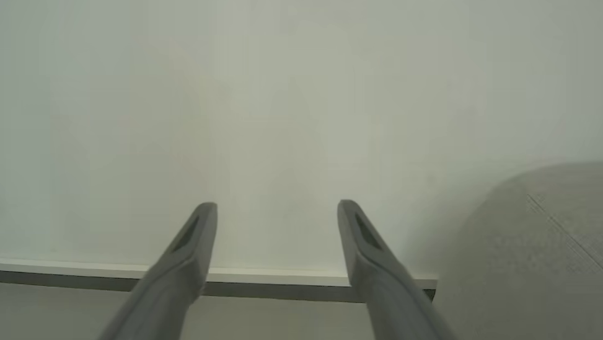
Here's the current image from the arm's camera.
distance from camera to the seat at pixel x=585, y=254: 201 millimetres
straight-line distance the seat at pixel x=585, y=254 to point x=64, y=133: 599 millimetres
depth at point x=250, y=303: 552 millimetres
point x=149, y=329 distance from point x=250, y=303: 532 millimetres
